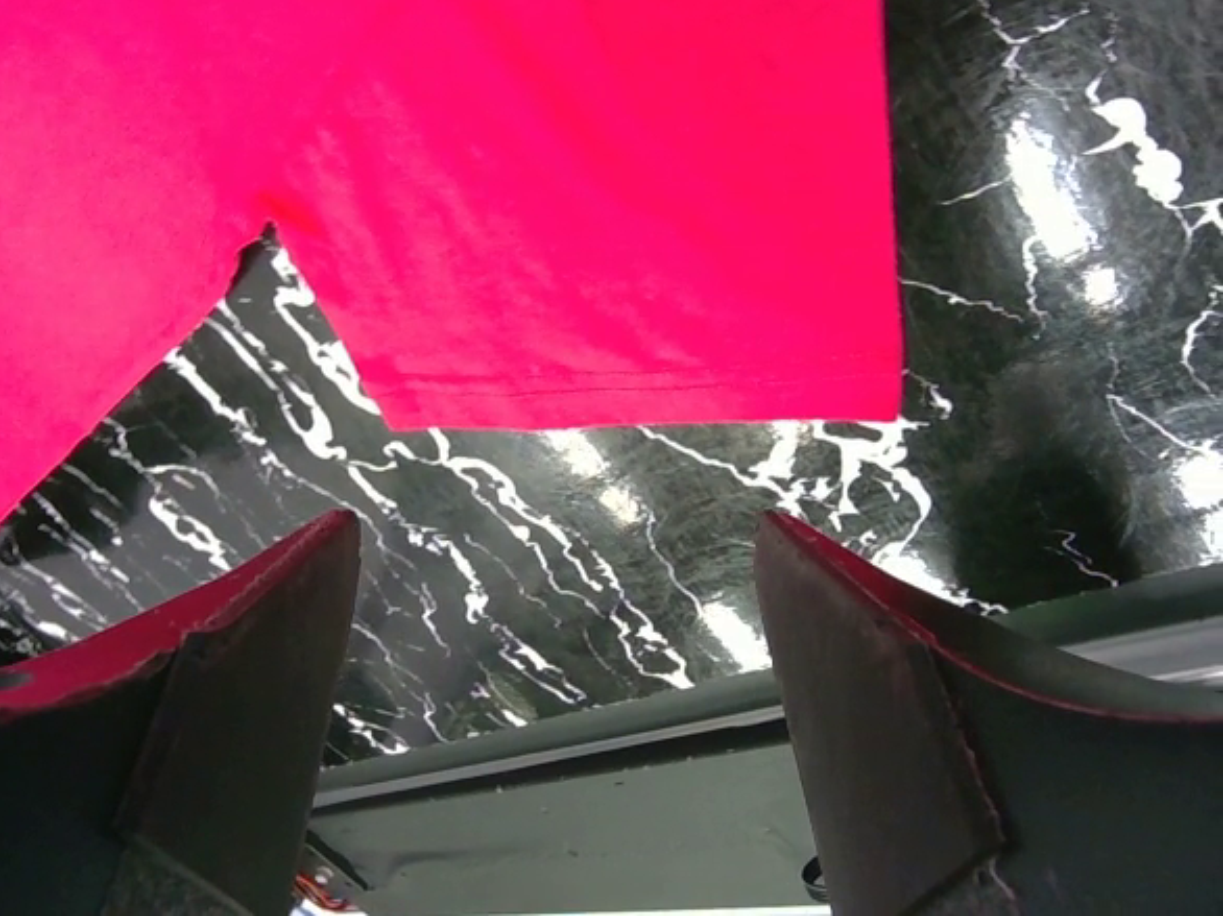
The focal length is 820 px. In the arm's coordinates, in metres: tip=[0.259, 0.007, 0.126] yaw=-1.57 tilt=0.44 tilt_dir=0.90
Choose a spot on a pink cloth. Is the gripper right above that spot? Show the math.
Pink cloth: at (566, 155)
Going straight down, the gripper lands at: (693, 278)
Error right in the image ≈ -0.039 m
Error up in the image ≈ 0.033 m
Image right, in the arm's axes = (cos(yaw), sin(yaw)) = (cos(-1.57), sin(-1.57)) = (0.001, -1.000)
Image up, in the arm's axes = (-sin(yaw), cos(yaw)) = (1.000, 0.001)
Move = error right × image right + error up × image up = -0.039 × (0.001, -1.000) + 0.033 × (1.000, 0.001) = (0.033, 0.039) m
Target = tip + move = (0.259, 0.007) + (0.033, 0.039) = (0.292, 0.046) m
Distance to move = √(0.033² + 0.039²) = 0.051 m
Lined up (within 0.02 m)? 0.051 ≥ 0.02, so no
